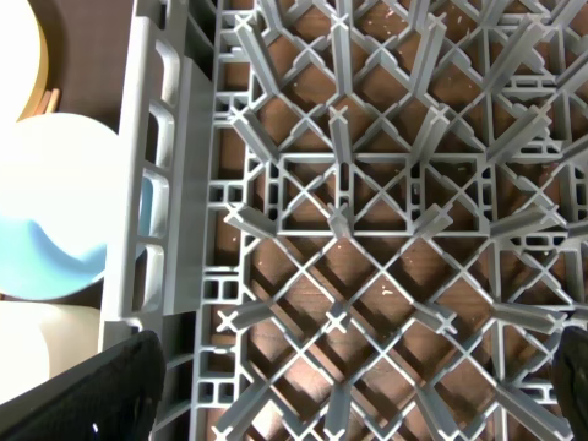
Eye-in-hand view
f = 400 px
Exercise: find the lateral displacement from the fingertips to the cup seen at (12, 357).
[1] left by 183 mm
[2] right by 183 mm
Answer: 1
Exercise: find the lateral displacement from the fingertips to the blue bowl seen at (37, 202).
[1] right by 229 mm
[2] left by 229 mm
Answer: 2
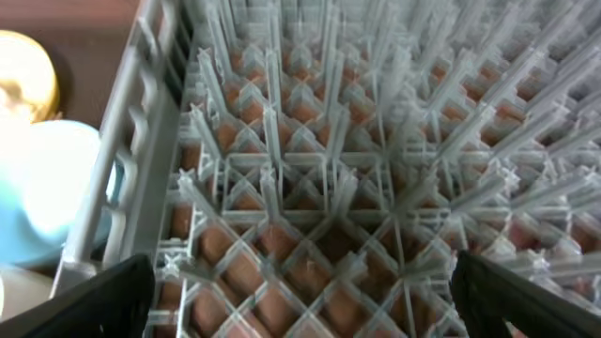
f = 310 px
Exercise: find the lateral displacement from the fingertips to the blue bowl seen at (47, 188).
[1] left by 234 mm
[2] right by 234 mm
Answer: 1
